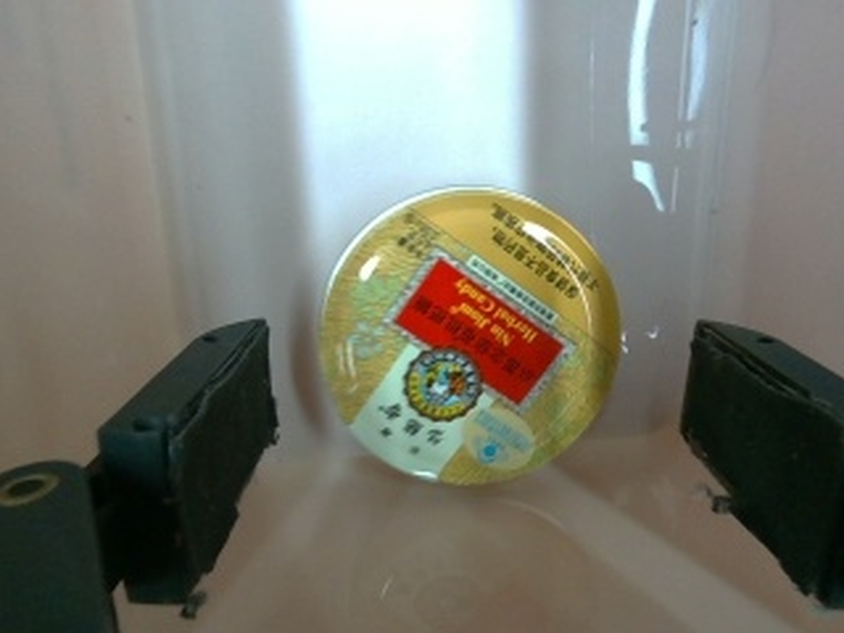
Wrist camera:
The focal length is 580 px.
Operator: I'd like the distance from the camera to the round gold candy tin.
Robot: 5 inches.
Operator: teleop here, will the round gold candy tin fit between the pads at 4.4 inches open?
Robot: Yes.
